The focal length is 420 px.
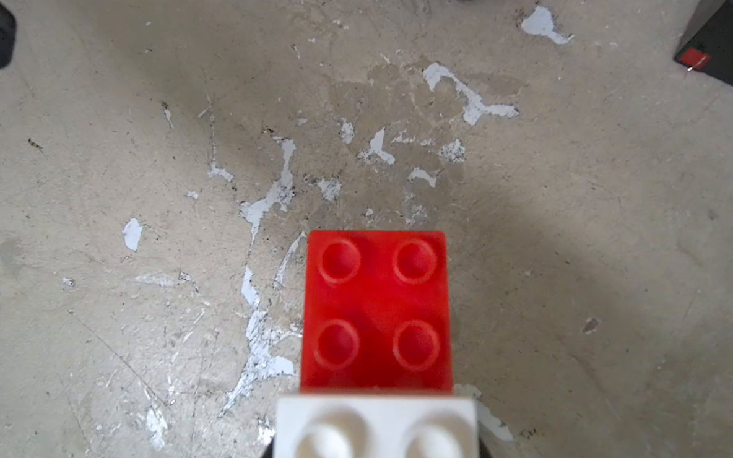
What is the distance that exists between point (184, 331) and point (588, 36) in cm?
28.6

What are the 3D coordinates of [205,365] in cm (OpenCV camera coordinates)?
(-8.5, 6.7, 22.5)

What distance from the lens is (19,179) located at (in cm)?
26.0

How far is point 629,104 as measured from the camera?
238mm

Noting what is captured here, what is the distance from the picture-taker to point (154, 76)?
269 millimetres

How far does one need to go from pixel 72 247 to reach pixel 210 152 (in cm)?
9.5

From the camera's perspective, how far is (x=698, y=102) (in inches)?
9.26

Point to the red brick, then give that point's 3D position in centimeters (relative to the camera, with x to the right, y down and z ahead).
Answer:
(375, 312), at (0.2, 1.7, 9.0)

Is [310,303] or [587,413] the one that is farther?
[587,413]

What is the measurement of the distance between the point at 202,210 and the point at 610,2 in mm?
276

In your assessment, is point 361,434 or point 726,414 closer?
point 361,434

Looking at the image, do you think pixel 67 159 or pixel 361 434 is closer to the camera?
pixel 361 434

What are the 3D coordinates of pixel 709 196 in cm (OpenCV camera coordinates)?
(18.5, -1.7, 22.3)

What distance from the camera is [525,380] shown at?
0.210 m

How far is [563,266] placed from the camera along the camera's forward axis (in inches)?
8.71

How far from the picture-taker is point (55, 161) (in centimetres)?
26.1

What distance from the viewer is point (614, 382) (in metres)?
0.207

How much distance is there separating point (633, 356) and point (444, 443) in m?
0.189
